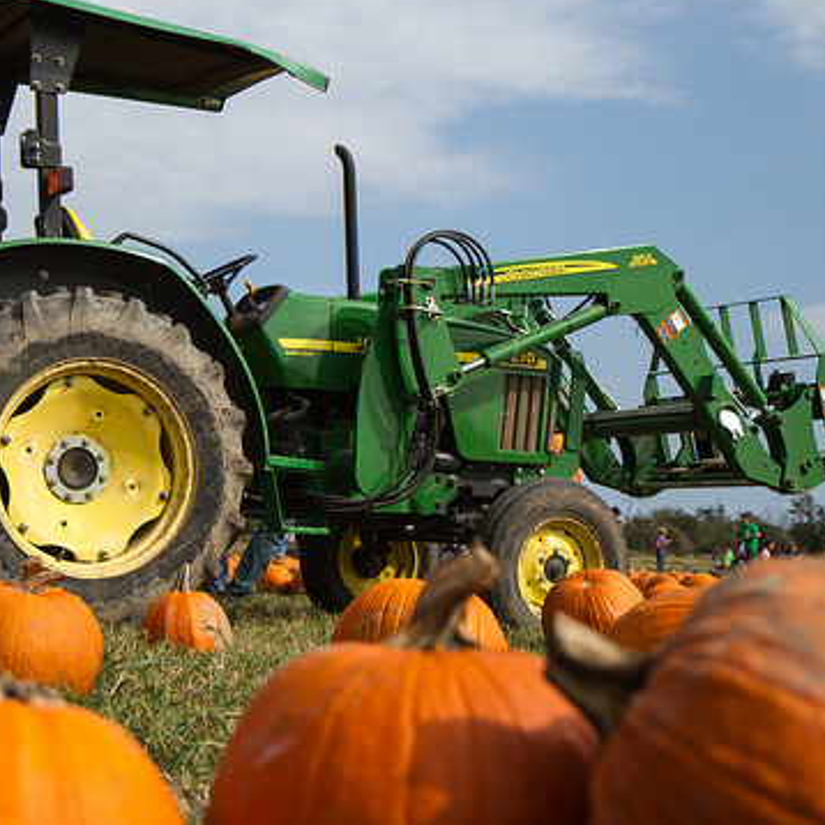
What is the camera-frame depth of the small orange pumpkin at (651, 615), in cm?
256.4
